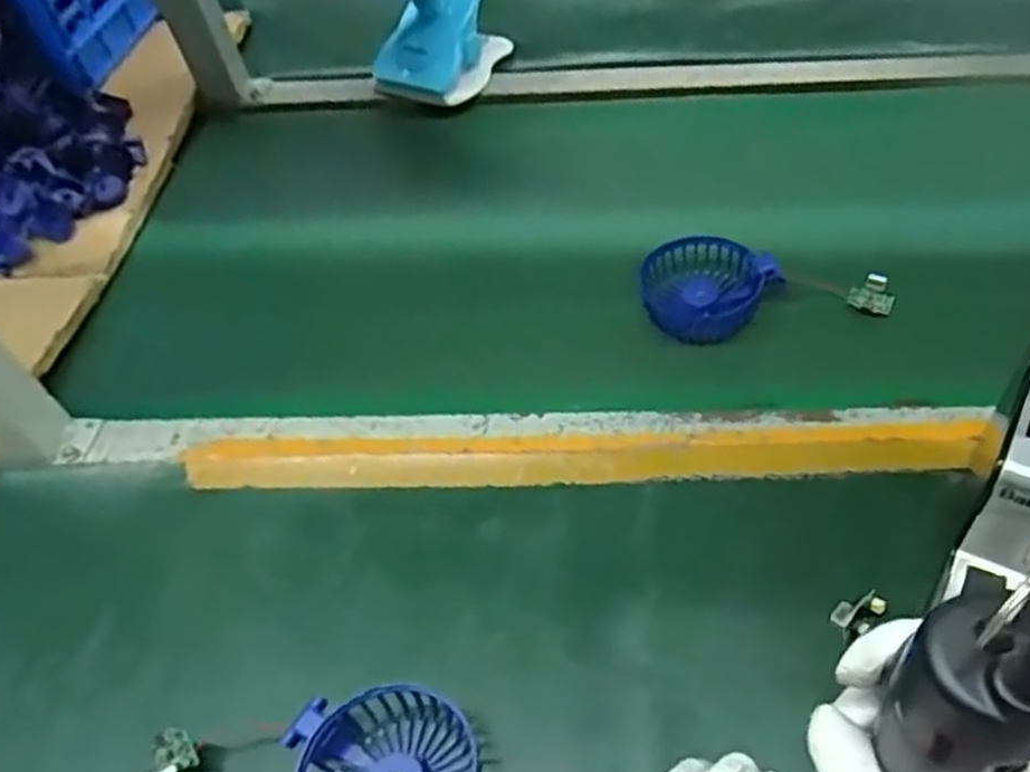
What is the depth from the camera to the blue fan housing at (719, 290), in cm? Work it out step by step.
Opposite edges: (638, 280), (784, 280)
Real span parallel to the image plane ~ 10.8 cm
Span in pixels = 784 - 638 = 146 px
Focal length ~ 840 px
Distance = focal length * real span / span in pixels = 840 * 10.8 / 146 = 62.1 cm
